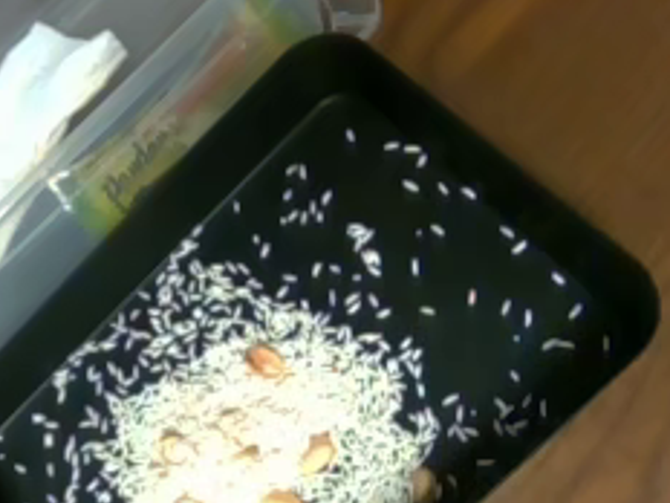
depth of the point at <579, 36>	43.4 cm
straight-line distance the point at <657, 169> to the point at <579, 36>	6.7 cm
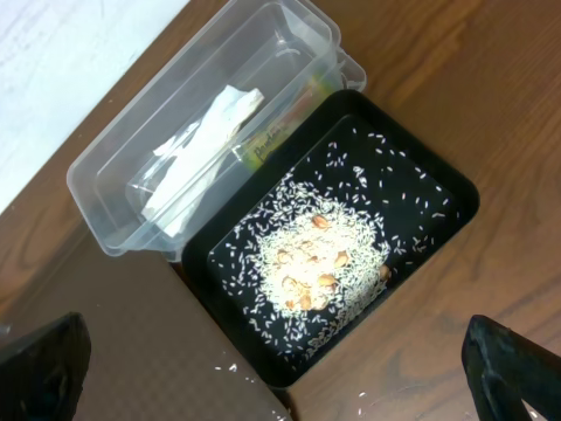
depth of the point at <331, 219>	41.2 cm
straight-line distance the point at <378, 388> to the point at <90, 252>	40.4 cm
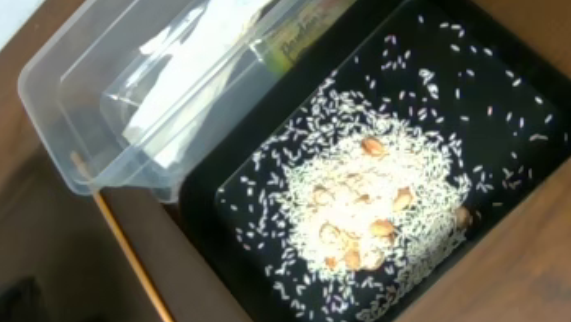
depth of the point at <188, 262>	46.3 cm
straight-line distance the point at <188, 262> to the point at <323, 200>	13.2 cm
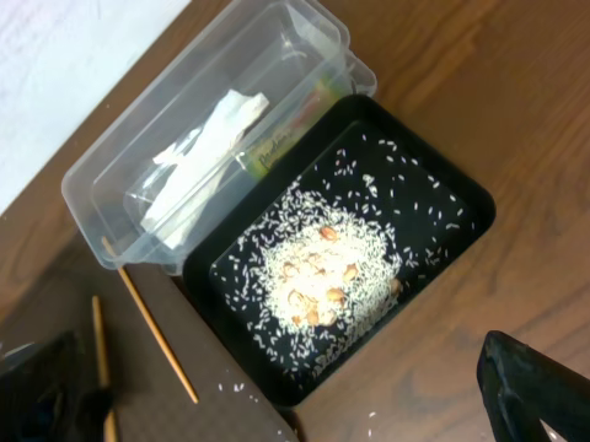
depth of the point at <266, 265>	43.2 cm
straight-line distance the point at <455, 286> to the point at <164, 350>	32.1 cm
